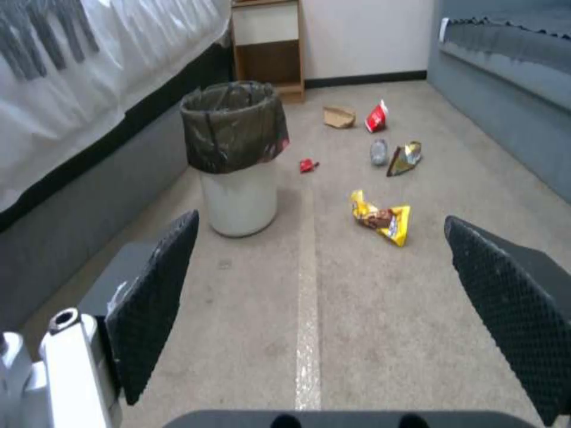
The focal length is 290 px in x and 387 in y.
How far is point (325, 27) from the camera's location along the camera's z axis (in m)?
1.81

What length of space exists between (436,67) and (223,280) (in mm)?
1616

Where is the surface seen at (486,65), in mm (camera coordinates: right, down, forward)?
(778, -429, 1093)

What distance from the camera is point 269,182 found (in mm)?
759

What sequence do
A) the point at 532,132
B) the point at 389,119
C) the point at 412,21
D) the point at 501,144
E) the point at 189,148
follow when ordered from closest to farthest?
the point at 189,148, the point at 532,132, the point at 501,144, the point at 389,119, the point at 412,21

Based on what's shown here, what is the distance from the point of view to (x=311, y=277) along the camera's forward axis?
63.3 cm

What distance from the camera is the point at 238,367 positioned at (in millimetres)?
490

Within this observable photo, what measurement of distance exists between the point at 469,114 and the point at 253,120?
1.11 m

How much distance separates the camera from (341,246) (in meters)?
0.70

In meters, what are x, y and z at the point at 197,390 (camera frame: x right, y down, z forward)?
(-0.139, 0.212, 0.463)

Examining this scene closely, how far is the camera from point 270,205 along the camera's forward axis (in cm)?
78.5

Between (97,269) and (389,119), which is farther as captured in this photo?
(389,119)

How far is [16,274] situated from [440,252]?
2.959ft

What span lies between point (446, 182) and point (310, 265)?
20.66 inches

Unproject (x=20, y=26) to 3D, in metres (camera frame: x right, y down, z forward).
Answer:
(-0.448, -0.241, 0.489)

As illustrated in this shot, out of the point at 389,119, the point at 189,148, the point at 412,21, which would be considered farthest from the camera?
the point at 412,21

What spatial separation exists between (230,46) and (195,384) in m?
1.56

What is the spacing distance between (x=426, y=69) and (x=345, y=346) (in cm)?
182.5

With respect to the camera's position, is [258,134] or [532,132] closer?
[258,134]

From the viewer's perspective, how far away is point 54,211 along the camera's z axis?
646mm

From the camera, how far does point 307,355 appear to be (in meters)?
0.49

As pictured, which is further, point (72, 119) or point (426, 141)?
point (426, 141)

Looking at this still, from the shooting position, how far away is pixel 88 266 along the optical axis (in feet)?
2.39
